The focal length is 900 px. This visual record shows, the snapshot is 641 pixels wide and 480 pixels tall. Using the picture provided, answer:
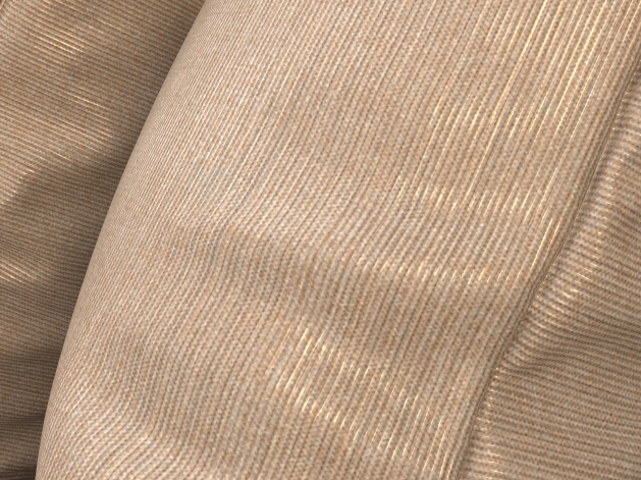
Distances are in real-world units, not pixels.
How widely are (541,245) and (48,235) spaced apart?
314 mm

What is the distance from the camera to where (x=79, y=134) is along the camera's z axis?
51cm

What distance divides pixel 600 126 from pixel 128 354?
180mm

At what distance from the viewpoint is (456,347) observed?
0.96 ft

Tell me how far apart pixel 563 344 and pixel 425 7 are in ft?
0.41

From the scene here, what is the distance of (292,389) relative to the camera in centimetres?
30

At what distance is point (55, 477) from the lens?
0.32 metres

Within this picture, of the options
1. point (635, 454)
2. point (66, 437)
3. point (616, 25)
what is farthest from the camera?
point (66, 437)

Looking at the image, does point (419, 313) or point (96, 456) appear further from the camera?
point (96, 456)

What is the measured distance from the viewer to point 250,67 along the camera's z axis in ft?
1.12

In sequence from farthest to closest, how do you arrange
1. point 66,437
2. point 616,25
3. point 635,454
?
point 66,437 > point 635,454 > point 616,25

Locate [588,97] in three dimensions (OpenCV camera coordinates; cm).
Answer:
(9, -5, 29)

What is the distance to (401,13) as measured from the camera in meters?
0.31

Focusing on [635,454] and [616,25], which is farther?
[635,454]

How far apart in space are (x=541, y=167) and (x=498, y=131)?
0.02 metres

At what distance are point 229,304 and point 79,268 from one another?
246mm

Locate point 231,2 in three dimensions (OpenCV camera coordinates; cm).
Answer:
(-4, -10, 37)

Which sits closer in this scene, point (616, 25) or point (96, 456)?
point (616, 25)

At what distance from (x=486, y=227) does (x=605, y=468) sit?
0.31 feet

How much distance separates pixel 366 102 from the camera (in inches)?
12.1

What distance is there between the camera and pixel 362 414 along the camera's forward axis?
293 millimetres

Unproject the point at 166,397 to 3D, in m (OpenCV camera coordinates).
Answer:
(-0.05, 0.05, 0.32)

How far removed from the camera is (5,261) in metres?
0.52
